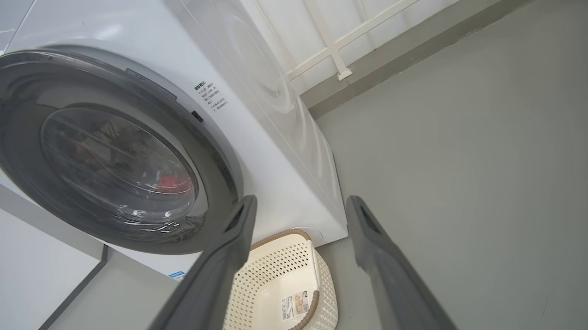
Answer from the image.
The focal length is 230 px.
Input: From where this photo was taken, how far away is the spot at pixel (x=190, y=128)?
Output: 32.7 cm.
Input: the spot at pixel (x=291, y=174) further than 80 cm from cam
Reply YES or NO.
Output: NO.
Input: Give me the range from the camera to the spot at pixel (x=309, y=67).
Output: 109.7 cm.
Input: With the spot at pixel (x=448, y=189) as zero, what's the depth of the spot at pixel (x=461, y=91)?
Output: 20.0 cm.
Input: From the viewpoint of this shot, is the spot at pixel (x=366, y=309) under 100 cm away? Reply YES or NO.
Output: YES.
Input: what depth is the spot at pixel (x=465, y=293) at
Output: 38.1 cm.
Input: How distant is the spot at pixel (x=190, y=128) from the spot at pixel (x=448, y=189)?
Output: 56.5 cm.
